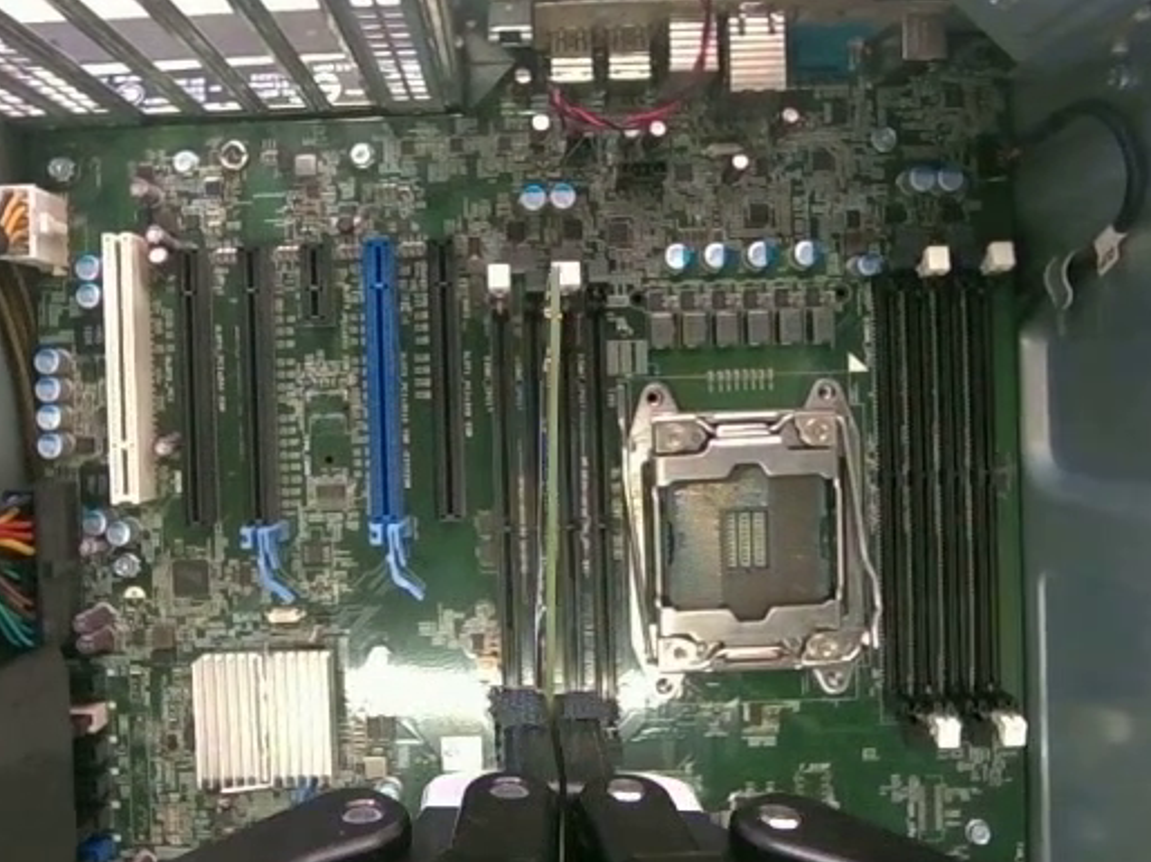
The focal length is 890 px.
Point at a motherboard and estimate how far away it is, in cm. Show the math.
Pixel: (310, 325)
Edges: (84, 502), (1017, 458)
Apparent size = sqrt((1017 - 84)^2 + (502 - 458)^2) = 934 px
Real size ≈ 31.2 cm
Distance from the camera = focal length * real size / apparent size = 890 * 31.2 / 934 = 29.7 cm
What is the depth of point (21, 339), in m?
0.290
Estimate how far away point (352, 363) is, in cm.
29.5
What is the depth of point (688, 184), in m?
0.294
